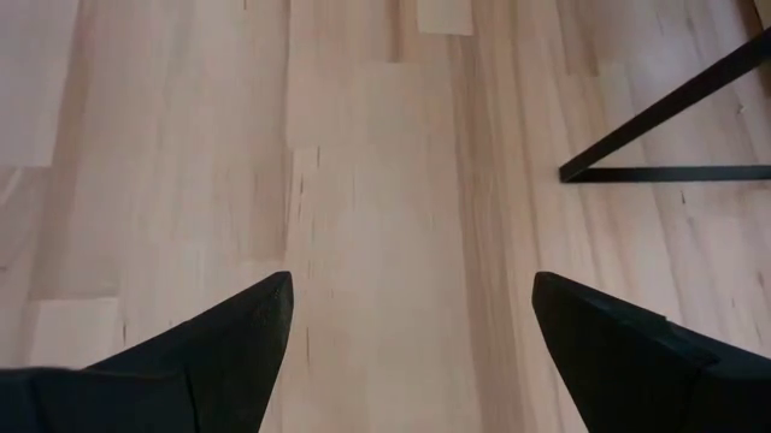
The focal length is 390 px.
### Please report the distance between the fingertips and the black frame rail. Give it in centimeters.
15.2 cm

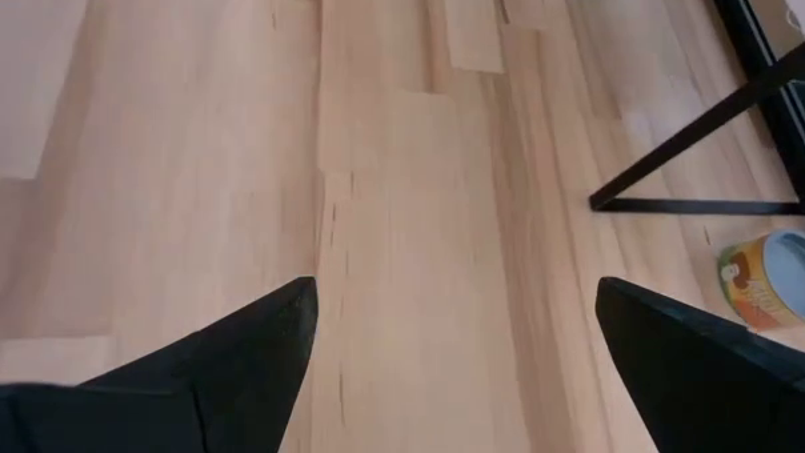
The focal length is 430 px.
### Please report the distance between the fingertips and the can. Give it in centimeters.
28.5 cm

